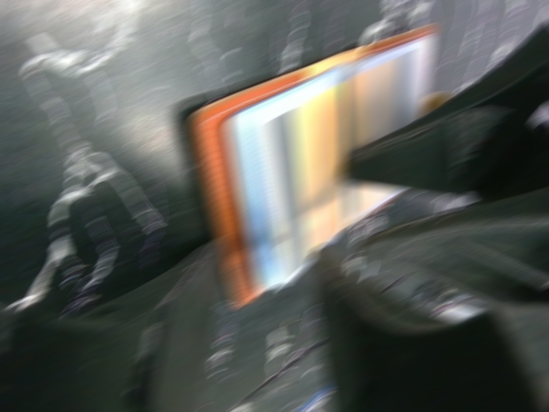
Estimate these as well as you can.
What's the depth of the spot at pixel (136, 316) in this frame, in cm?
7.2 cm.
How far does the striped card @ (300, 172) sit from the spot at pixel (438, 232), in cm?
6.1 cm.
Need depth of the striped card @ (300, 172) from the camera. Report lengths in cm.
15.2 cm.
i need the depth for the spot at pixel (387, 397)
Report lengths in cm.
6.2 cm.
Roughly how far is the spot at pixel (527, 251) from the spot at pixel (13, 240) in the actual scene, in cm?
17.6 cm.
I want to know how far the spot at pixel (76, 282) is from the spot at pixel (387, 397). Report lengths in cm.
10.3 cm.
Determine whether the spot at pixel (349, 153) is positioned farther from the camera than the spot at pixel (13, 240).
Yes.
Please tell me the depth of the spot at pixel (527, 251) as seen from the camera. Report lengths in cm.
12.6 cm.
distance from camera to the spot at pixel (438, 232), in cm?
12.4 cm.
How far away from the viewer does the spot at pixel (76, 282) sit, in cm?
11.4 cm.
